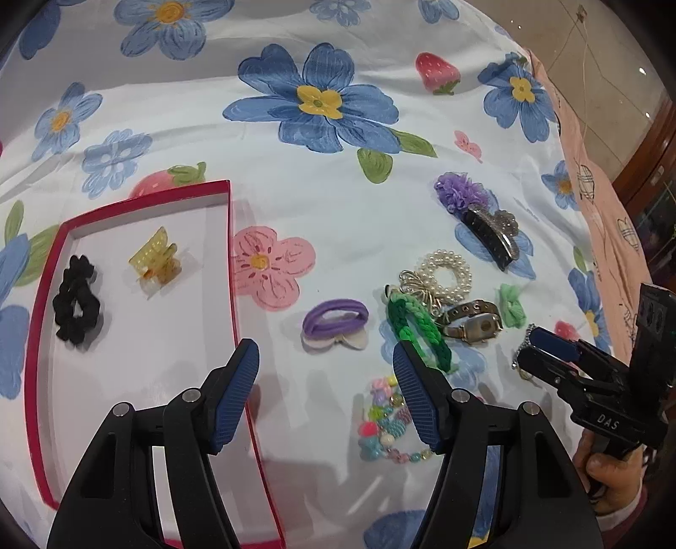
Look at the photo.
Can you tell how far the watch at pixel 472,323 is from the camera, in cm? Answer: 21 cm
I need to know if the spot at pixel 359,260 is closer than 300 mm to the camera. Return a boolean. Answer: True
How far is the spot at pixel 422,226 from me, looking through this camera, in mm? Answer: 272 mm
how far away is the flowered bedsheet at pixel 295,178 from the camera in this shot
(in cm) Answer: 26 cm
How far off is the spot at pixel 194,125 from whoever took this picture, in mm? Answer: 261 mm
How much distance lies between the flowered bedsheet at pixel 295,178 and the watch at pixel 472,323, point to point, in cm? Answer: 23 cm
